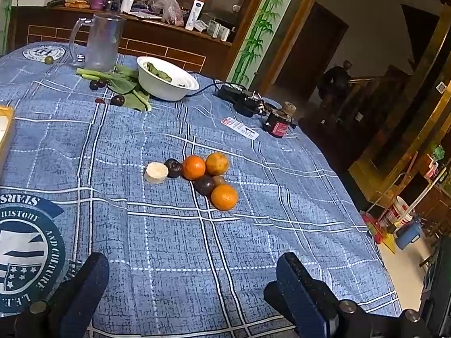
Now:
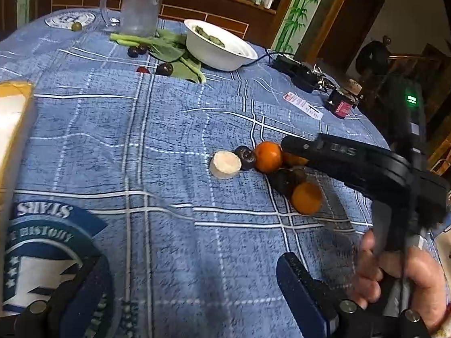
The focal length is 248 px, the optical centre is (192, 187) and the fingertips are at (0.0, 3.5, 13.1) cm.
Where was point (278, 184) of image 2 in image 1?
[200, 188]
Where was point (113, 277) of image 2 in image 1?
[65, 245]
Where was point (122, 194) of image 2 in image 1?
[75, 189]
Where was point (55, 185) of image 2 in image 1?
[28, 184]
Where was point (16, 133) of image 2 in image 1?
[1, 146]
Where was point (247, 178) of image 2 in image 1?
[174, 183]
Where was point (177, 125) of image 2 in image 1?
[120, 143]
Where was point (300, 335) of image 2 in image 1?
[215, 301]
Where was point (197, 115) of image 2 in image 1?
[137, 136]
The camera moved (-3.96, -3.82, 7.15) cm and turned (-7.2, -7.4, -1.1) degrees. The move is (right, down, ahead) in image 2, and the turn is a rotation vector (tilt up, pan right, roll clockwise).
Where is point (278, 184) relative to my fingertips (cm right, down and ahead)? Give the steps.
Match in image 1: (200, 188)
Lens distortion: too large to triangulate
Depth by eye: about 25.5 cm
Right of the camera: about 9.1 cm
Down from the camera: about -0.3 cm
From the fingertips = (right, down, depth) - fingertips = (9.1, -0.3, 25.5) - (0.0, 3.5, 13.1) = (9.1, -3.8, 12.4) cm
Would the fingertips close on that exact spot? no
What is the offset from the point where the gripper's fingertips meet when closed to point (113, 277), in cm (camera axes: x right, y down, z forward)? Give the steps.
Match in image 1: (65, 245)
Lens distortion: large, but it has little effect on this depth
With the camera's turn undone = (65, 245) rotated by (7.2, 7.4, 1.1) degrees = (104, 209)
Shift in y = 209 - 277 = -68 px
Pixels from centre = 209 - 187 = 22 px
Depth = (focal length * move down - pixels from centre * move ahead) / shift = (248 * (-3.82) - 22 * 7.15) / (-68) = (-947.36 - 157.3) / (-68) = -1104.66 / (-68) = 16.2 cm
Right of the camera: about -5.7 cm
Down from the camera: about 6.4 cm
From the fingertips = (right, down, depth) - fingertips = (-5.7, 6.4, 16.2) - (0.0, 3.5, 13.1) = (-5.7, 2.9, 3.1) cm
Would the fingertips close on that exact spot? no
